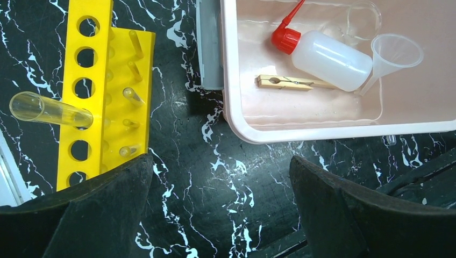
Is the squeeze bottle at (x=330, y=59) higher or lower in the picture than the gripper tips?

higher

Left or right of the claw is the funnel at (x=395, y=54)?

right

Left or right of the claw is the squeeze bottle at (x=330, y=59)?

right

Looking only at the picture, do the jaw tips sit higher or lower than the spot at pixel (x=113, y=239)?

higher

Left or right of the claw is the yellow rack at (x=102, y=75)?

left

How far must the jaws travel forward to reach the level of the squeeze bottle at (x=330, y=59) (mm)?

about 213mm

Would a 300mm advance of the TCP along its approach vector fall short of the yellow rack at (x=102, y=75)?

no

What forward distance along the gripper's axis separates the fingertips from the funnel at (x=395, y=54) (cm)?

about 22.4cm

